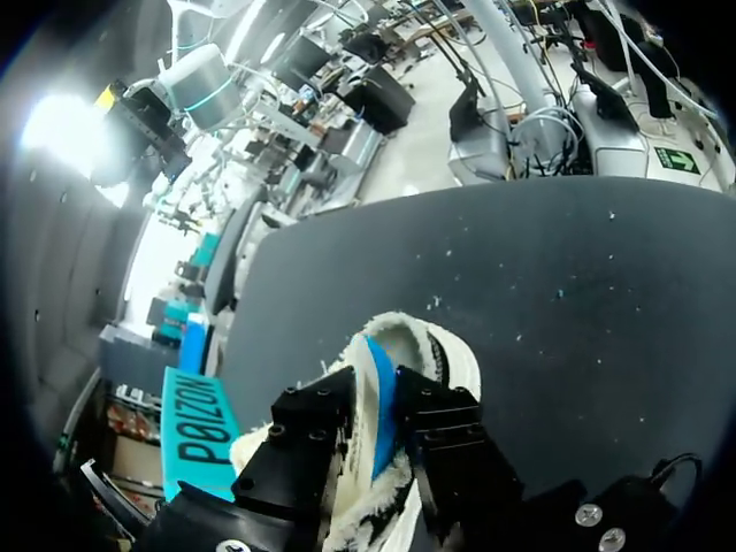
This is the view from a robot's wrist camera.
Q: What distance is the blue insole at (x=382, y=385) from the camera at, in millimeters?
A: The depth of the blue insole at (x=382, y=385) is 97 millimeters.
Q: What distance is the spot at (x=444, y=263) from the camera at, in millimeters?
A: The depth of the spot at (x=444, y=263) is 178 millimeters.
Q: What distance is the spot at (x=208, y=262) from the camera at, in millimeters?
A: The depth of the spot at (x=208, y=262) is 2199 millimeters.
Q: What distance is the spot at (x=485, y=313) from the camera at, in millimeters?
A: The depth of the spot at (x=485, y=313) is 142 millimeters.
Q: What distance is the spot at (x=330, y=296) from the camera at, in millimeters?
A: The depth of the spot at (x=330, y=296) is 268 millimeters.
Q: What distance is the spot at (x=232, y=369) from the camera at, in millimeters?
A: The depth of the spot at (x=232, y=369) is 447 millimeters.
